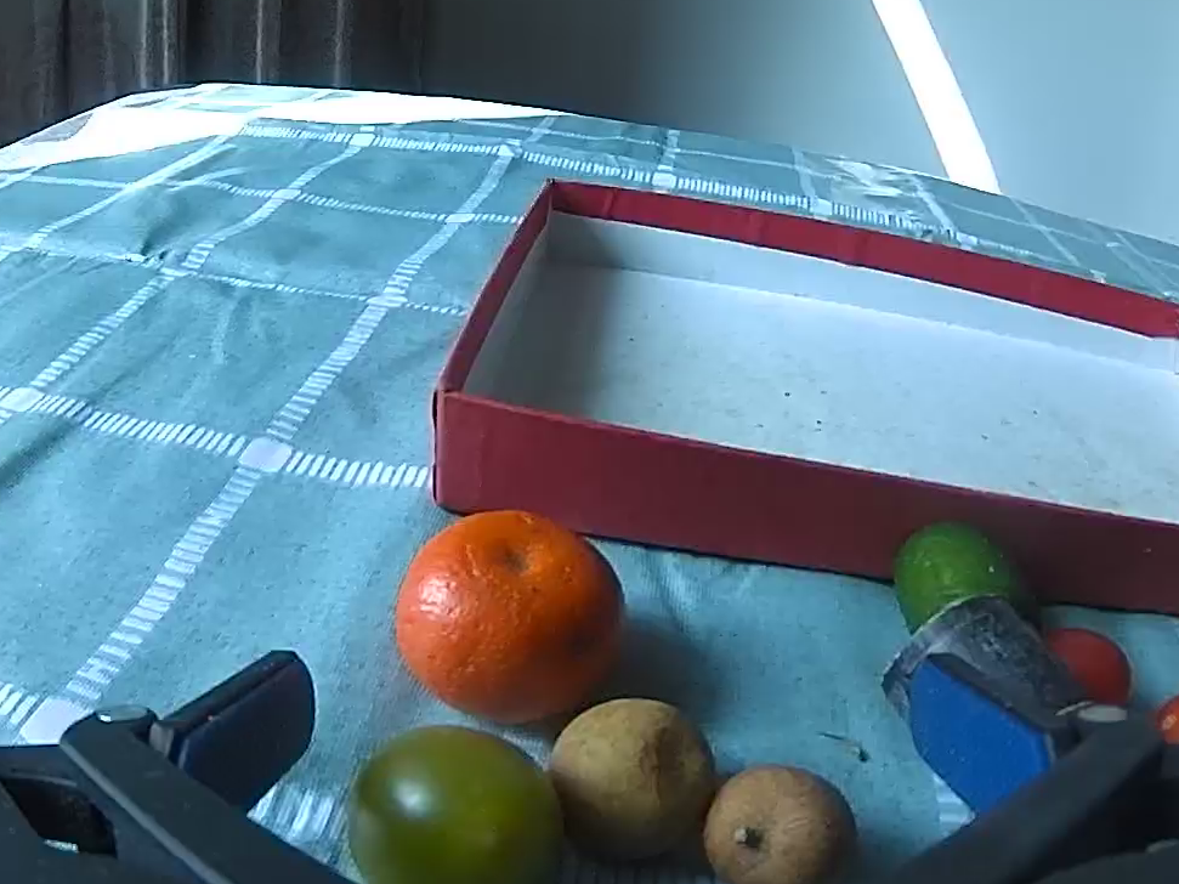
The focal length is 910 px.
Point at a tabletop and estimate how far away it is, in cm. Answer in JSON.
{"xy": [32, 398], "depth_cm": 24.3}
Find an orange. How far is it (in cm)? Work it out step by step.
Pixel: (508, 616)
Edges: (400, 585), (619, 646)
Size in pixels = √((619 - 400)² + (646 - 585)²) = 227 px
Actual size ≈ 4.4 cm
Distance from the camera = focal length · actual size / size in pixels = 910 · 4.4 / 227 = 17.6 cm
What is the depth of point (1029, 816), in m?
0.073
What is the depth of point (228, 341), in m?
0.290
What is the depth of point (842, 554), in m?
0.222
